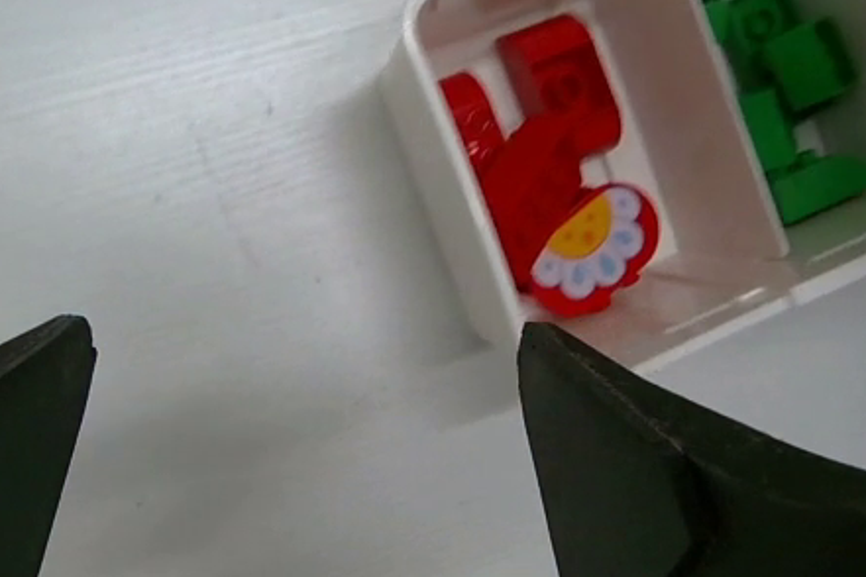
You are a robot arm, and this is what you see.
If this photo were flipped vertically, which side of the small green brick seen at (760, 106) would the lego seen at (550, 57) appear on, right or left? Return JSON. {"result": "left"}
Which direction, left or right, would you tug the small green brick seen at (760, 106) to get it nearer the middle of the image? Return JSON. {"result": "left"}
